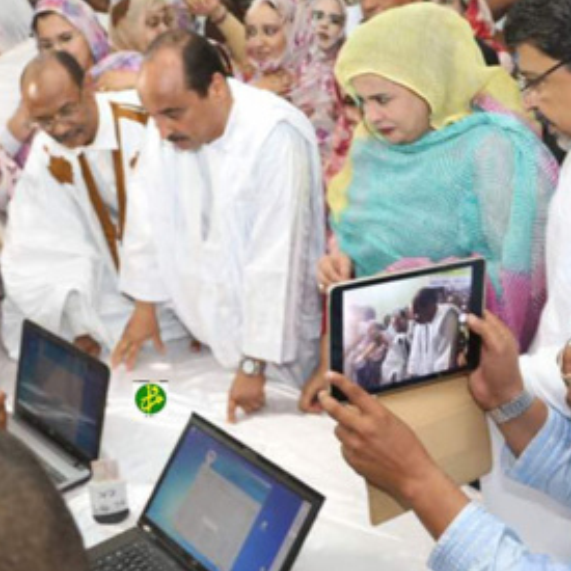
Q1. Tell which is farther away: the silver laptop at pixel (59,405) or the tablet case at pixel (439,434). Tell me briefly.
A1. I think the silver laptop.

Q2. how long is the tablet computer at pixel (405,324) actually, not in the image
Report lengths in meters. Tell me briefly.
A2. I'd put the tablet computer at pixel (405,324) at 0.23m.

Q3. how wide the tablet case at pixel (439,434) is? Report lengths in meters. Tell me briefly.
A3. I'd estimate 0.25m.

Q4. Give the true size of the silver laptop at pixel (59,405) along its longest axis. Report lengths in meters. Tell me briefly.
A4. About 0.29m, I think.

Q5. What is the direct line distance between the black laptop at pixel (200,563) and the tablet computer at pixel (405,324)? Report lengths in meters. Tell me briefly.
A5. 0.45m

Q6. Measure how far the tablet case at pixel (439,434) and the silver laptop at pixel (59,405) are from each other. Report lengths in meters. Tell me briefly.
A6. Straight line: 0.75m.

